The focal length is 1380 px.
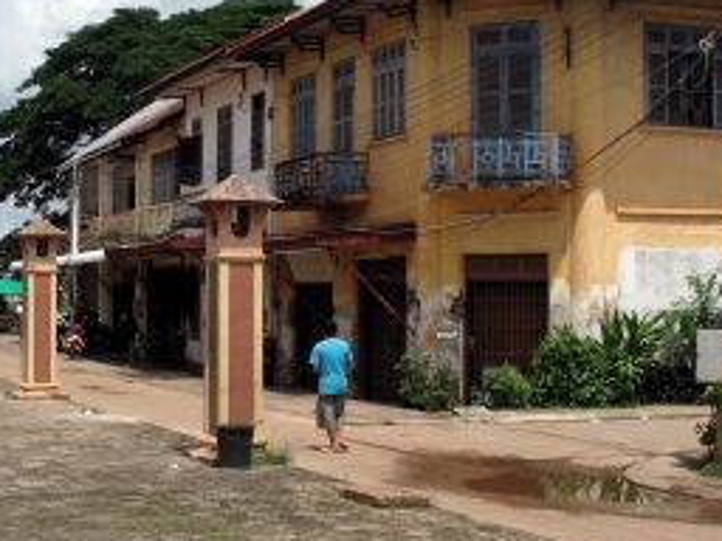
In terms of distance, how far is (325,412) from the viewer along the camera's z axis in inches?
598

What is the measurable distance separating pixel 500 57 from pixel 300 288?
21.9 ft

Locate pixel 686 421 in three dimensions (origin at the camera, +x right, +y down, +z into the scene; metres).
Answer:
(4.38, 2.05, 19.47)

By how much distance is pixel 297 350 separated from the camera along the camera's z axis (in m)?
25.6

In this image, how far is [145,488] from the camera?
11972mm

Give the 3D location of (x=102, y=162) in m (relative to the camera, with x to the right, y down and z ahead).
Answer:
(-7.33, -3.10, 38.81)

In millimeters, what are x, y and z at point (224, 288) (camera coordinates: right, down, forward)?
(-1403, 188, 14132)

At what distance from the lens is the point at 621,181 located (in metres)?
20.2

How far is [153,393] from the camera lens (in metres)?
24.0

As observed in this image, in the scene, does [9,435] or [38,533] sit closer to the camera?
[38,533]

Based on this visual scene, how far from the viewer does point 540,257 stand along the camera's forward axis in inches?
810

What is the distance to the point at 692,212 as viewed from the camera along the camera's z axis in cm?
2073

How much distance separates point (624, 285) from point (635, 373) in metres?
1.32

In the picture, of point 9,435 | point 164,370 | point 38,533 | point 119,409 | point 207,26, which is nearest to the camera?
point 38,533

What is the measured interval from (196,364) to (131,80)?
1917 cm

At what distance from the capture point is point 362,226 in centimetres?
2264

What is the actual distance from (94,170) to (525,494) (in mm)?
29188

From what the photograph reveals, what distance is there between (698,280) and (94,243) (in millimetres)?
21756

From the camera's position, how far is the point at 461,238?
20.8 meters

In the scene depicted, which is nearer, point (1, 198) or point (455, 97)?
point (455, 97)

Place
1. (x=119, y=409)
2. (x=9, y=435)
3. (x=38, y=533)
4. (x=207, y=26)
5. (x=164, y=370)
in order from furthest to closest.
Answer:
(x=207, y=26) > (x=164, y=370) > (x=119, y=409) > (x=9, y=435) > (x=38, y=533)

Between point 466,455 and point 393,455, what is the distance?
2.69 feet

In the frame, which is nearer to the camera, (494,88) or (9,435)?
(9,435)
